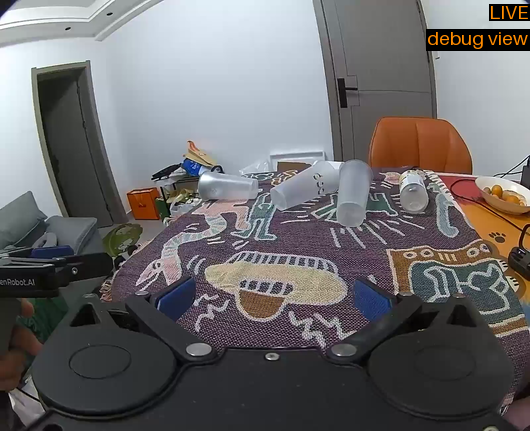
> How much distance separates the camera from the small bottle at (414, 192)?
around 42.5 centimetres
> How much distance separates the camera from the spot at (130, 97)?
around 203.1 centimetres
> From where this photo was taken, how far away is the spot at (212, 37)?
around 161.6 centimetres
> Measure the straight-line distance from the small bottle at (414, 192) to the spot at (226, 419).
around 49.1 centimetres
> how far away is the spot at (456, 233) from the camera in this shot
around 34.6 centimetres
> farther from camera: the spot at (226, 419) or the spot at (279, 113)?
the spot at (279, 113)
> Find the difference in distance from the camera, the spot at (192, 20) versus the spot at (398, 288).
around 127.9 centimetres
